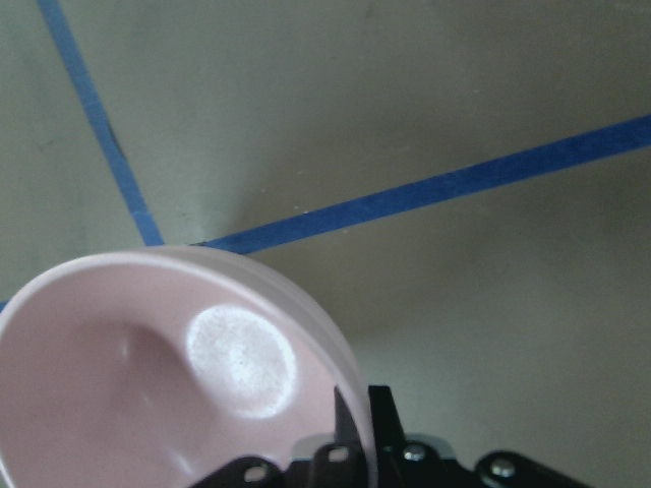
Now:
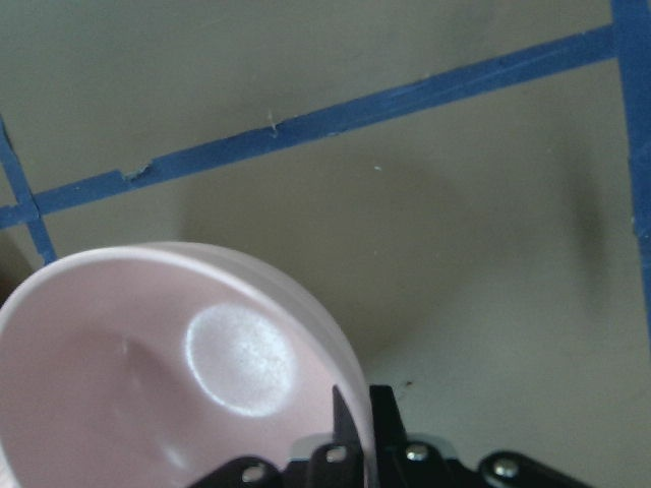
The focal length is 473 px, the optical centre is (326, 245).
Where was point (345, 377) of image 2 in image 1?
moved
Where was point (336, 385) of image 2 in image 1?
moved
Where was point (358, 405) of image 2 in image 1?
moved
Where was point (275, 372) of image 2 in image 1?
moved
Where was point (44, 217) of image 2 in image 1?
out of view
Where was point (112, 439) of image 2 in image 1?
out of view
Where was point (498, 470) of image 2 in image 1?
on the gripper
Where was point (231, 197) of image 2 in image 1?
out of view
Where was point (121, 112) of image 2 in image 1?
out of view
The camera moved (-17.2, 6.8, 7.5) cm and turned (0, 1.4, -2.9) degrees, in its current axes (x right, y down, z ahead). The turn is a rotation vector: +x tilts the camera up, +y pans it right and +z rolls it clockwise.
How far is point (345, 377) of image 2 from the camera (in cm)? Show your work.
In image 1: it moved, so can't triangulate
Depth by eye ≈ 13.0 cm
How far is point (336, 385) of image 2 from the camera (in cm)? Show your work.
In image 1: it moved, so can't triangulate
Depth by eye ≈ 13.2 cm
